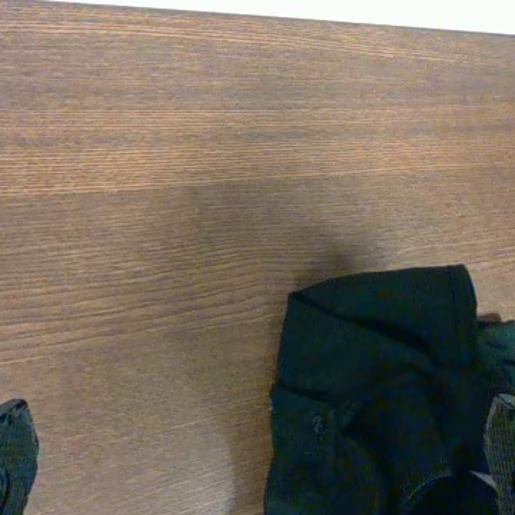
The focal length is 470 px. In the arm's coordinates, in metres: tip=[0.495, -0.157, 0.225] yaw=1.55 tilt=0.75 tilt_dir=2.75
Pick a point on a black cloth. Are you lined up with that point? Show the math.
Black cloth: pixel (395, 369)
Where the gripper would land if lowered vertically: (150, 385)
Gap right in the picture ≈ 0.153 m
Gap up in the picture ≈ 0.011 m
Picture right, in the arm's axes = (cos(yaw), sin(yaw)) = (cos(1.55), sin(1.55)) = (0.021, 1.000)
Picture up, in the arm's axes = (-sin(yaw), cos(yaw)) = (-1.000, 0.021)
Move = gap right × picture right + gap up × picture up = 0.153 × (0.021, 1.000) + 0.011 × (-1.000, 0.021) = (-0.008, 0.153) m
New position = tip + move = (0.495, -0.157) + (-0.008, 0.153) = (0.487, -0.004) m
Length of the move = √((-0.008)² + 0.153²) = 0.153 m
Lined up (within 0.02 m)? 0.153 ≥ 0.02, so no
